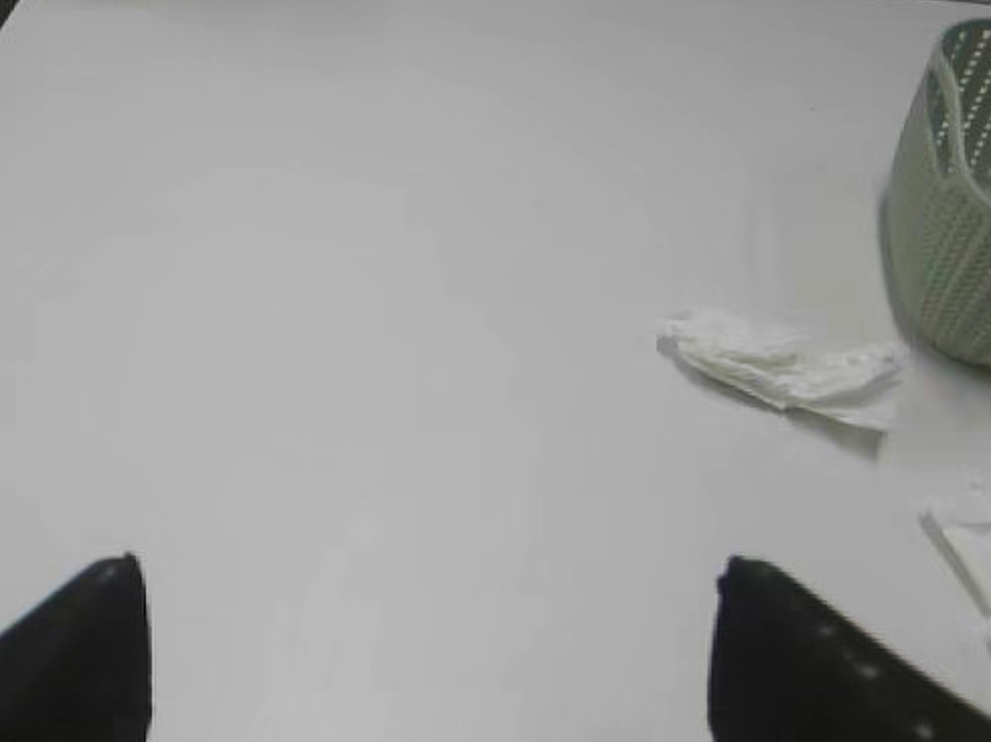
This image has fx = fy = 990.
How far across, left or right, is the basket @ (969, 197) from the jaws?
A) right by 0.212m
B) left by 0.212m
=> A) right by 0.212m
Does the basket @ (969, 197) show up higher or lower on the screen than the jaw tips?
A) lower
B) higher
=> B) higher
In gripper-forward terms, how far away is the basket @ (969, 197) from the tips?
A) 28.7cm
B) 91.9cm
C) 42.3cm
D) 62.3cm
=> A) 28.7cm
